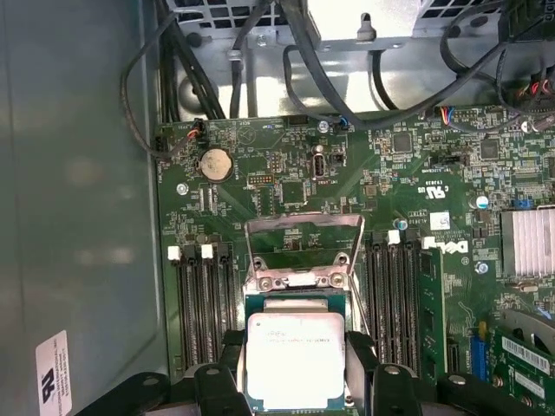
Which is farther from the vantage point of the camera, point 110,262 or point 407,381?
point 110,262

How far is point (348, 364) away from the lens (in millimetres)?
139

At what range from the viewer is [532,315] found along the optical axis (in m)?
0.187

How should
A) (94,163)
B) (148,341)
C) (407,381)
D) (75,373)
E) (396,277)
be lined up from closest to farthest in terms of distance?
1. (407,381)
2. (75,373)
3. (94,163)
4. (148,341)
5. (396,277)

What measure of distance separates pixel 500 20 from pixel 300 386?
0.214 metres

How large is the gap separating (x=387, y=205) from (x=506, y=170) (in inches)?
3.33

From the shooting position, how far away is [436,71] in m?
0.242

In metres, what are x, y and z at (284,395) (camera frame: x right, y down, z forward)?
(0.003, 0.079, 0.146)

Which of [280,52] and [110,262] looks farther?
[280,52]

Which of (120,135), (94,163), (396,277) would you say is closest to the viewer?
(94,163)

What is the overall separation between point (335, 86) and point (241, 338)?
0.181 metres

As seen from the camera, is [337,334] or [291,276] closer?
[337,334]

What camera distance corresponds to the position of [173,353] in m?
0.229

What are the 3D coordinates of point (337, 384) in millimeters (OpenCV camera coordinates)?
(26, 74, 146)

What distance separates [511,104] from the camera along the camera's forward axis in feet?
0.736

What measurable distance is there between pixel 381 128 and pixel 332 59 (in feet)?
0.202

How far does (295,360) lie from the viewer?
0.475ft

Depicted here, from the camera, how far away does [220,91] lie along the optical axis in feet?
0.802

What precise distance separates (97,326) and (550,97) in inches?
11.77

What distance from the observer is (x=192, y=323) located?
0.748 ft

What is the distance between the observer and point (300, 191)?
0.229 m

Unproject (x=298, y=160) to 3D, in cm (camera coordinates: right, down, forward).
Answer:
(1.4, -3.4, 22.9)
